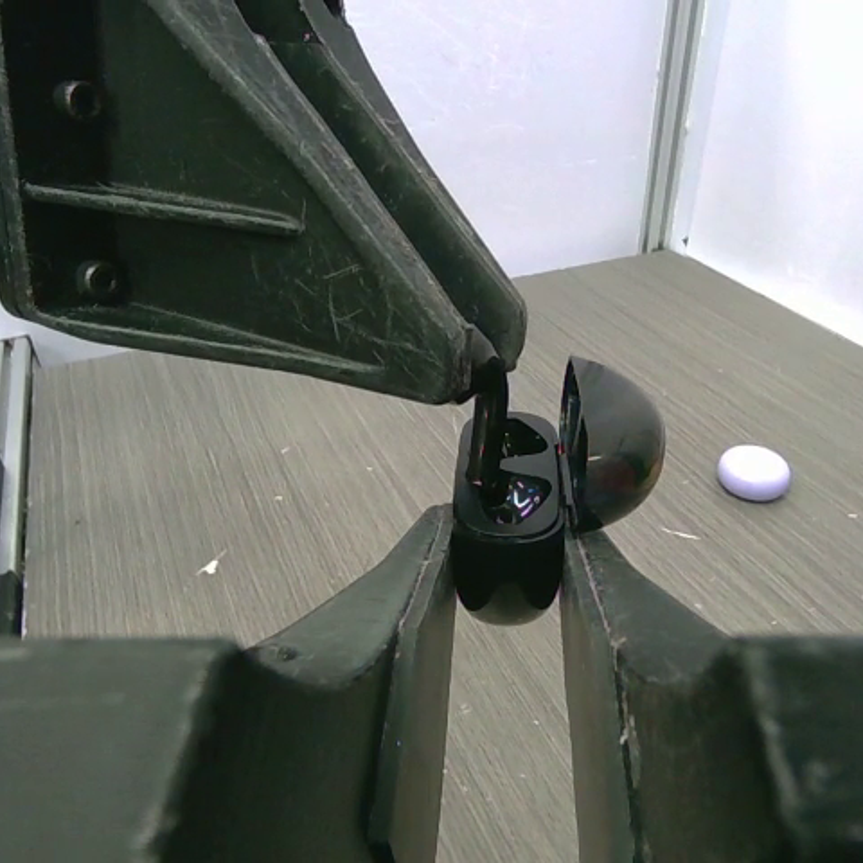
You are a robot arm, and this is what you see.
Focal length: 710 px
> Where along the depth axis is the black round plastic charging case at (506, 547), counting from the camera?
11.9 cm
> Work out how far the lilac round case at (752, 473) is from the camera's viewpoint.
48.0 cm
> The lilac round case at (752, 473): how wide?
4.9 cm
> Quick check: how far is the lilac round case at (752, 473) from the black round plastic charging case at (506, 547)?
39.5 cm
